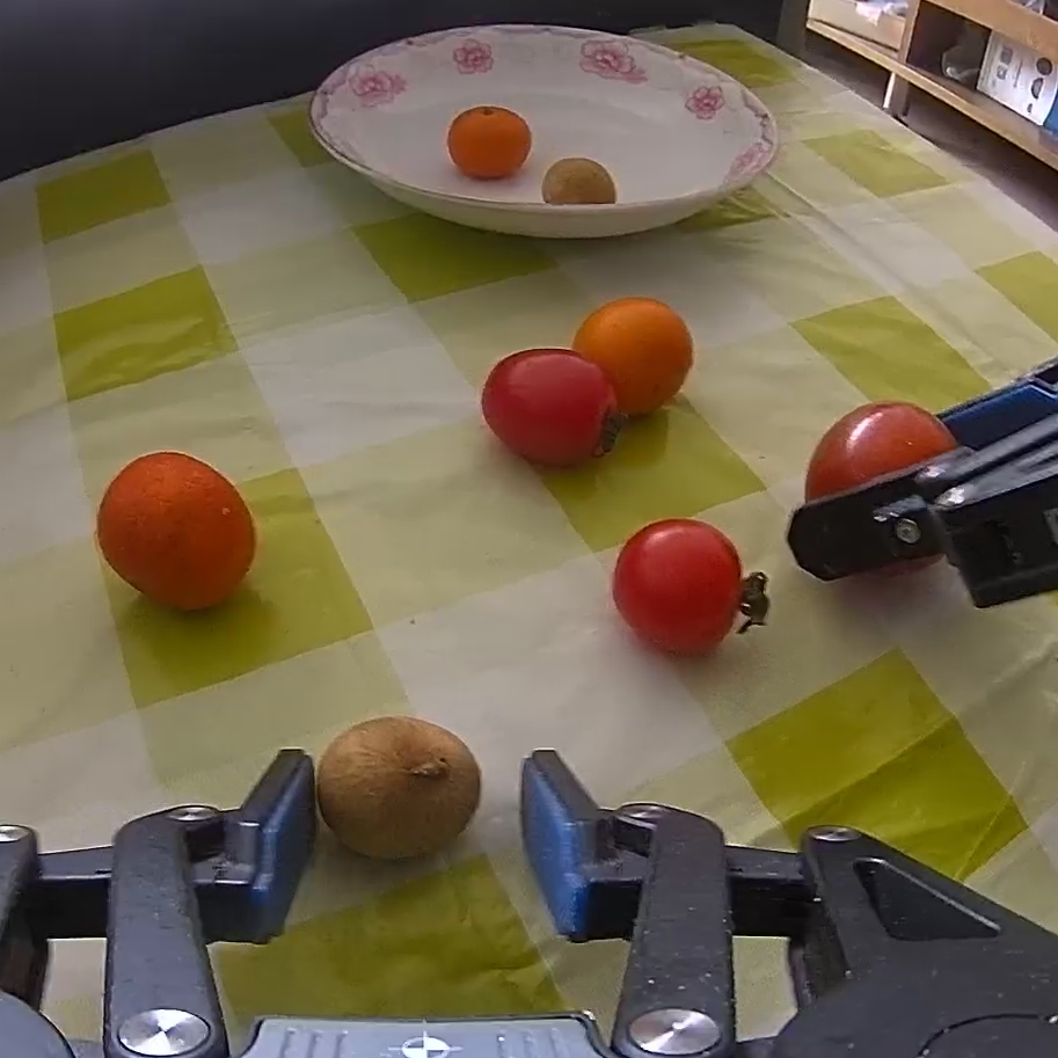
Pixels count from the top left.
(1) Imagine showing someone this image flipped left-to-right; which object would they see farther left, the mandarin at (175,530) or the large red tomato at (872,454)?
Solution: the large red tomato
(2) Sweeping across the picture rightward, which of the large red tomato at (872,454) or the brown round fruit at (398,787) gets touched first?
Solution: the brown round fruit
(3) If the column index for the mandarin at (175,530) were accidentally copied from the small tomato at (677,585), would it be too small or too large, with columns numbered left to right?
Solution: too large
